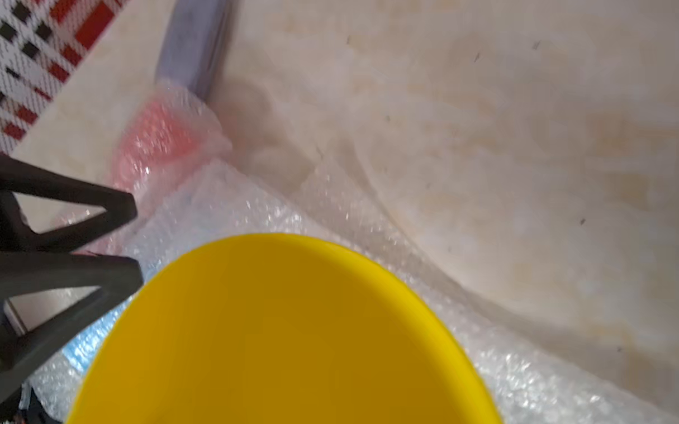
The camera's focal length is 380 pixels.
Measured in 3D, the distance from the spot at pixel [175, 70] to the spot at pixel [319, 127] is 17.7 cm.
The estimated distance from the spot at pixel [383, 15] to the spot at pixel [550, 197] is 23.8 cm.
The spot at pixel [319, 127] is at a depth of 41.0 cm.
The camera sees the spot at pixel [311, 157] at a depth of 40.1 cm.
